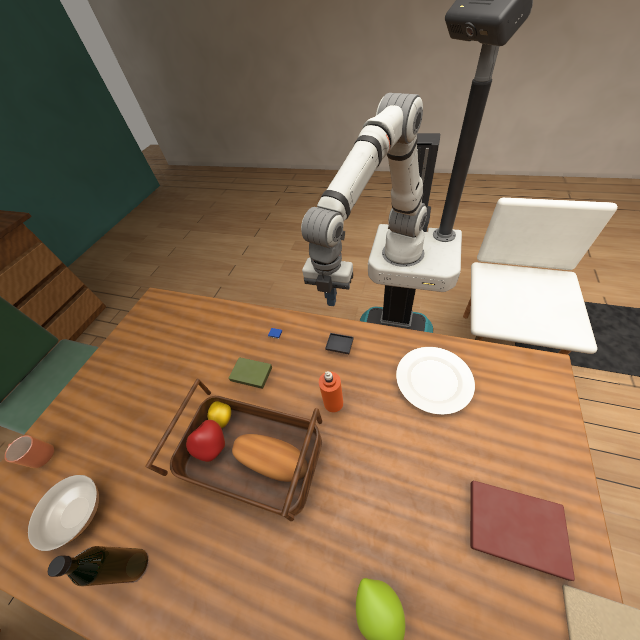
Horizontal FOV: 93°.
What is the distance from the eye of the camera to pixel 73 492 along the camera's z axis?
963mm

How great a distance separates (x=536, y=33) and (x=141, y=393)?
12.048ft

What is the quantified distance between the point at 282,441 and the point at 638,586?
1588mm

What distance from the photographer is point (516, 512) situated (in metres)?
0.794

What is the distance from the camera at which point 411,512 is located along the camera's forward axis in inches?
33.17

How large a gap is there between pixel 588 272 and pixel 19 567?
3.346 m

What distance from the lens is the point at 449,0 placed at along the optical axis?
93.52 inches

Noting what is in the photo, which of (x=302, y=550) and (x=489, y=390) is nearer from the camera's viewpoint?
(x=302, y=550)

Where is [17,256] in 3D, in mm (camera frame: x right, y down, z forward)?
(-1958, -411, 1970)

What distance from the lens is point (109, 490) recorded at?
96.8cm

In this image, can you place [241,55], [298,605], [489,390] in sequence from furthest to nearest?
[241,55]
[489,390]
[298,605]

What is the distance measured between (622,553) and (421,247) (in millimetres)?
1561

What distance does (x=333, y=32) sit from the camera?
2.719 metres

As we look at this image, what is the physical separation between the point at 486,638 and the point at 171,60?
4.787m

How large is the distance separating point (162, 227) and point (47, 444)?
279.2cm

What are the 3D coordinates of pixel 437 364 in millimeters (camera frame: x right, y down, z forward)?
(427, 162, 1107)

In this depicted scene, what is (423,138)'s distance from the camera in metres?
1.072

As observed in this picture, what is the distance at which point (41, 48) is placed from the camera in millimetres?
2586

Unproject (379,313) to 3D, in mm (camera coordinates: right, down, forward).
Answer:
(371, -41, 1899)

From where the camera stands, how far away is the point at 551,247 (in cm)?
161.0

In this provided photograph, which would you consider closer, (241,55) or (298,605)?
(298,605)

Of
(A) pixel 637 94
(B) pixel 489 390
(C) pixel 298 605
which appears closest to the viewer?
(C) pixel 298 605

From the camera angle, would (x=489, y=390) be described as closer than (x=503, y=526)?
No
